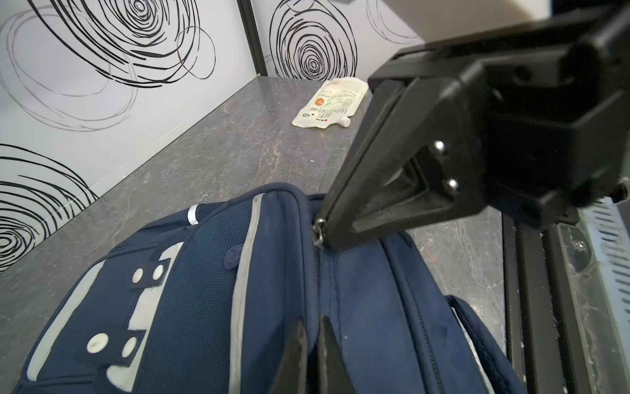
Prompt: From where this photo was taken, how far away is the surface at (141, 344)? Answer in inches. Digits only.
Response: 7.2

Prompt: Estimate the camera's range to the surface at (125, 75). Answer in inches. Digits only.
Response: 19.4

Prompt: Does the surface at (228, 243) or the surface at (552, 80) sit farther from the camera?
Response: surface at (228, 243)

Prompt: between the surface at (53, 184) and the surface at (157, 292) which is further from camera
Response: surface at (53, 184)

